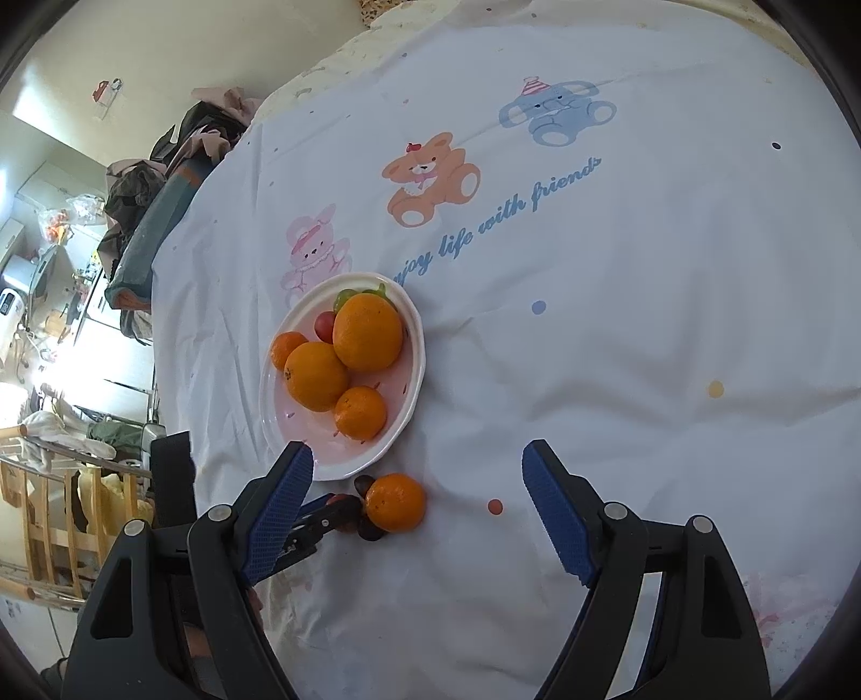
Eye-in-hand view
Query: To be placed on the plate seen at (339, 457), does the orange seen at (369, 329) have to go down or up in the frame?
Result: Down.
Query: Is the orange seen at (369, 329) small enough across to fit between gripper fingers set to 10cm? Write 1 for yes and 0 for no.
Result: 1
